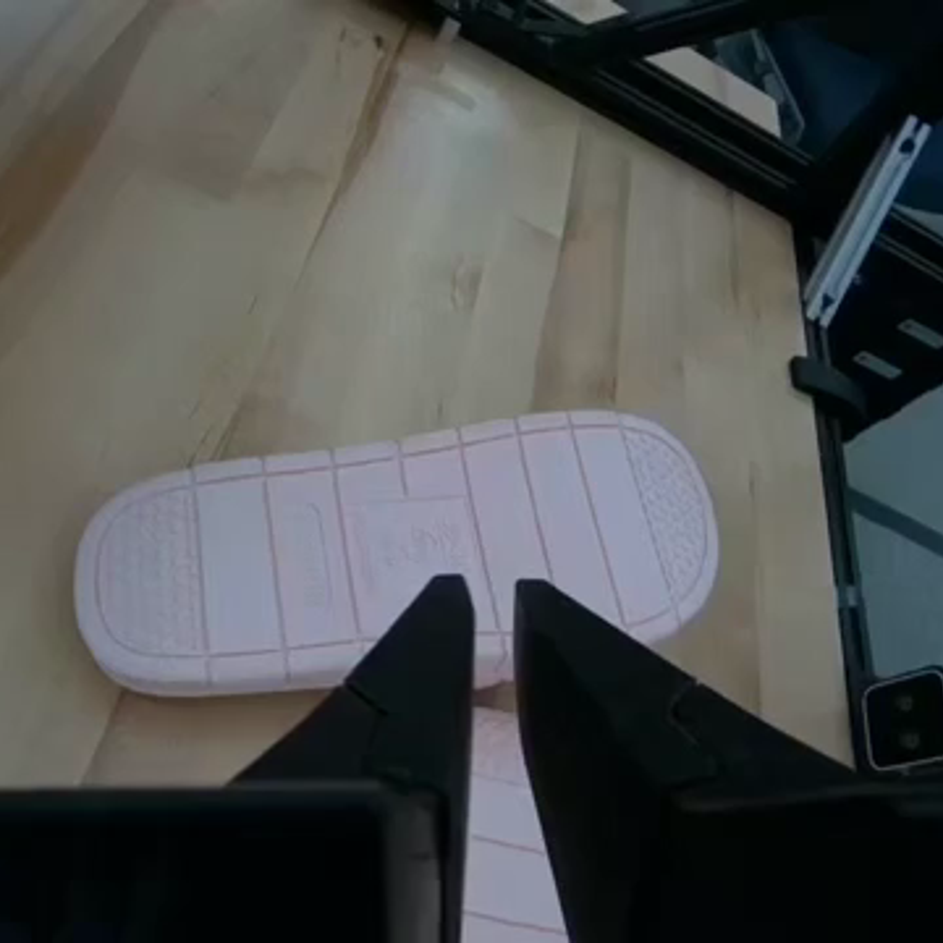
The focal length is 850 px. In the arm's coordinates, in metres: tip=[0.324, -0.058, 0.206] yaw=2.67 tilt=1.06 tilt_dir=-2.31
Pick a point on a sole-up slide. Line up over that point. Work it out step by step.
Sole-up slide: pixel (396, 551)
Going straight down, the gripper lands at: (158, 915)
Gap right in the image ≈ 0.051 m
Gap up in the image ≈ 0.110 m
Image right, in the arm's axes = (cos(yaw), sin(yaw)) = (cos(2.67), sin(2.67)) = (-0.891, 0.454)
Image up, in the arm's axes = (-sin(yaw), cos(yaw)) = (-0.454, -0.891)
Move = gap right × image right + gap up × image up = 0.051 × (-0.891, 0.454) + 0.110 × (-0.454, -0.891) = (-0.095, -0.075) m
New position = tip + move = (0.324, -0.058) + (-0.095, -0.075) = (0.229, -0.133) m
Length of the move = √((-0.095)² + (-0.075)²) = 0.121 m
Lined up before moving (within 0.02 m)? 0.121 ≥ 0.02, so no
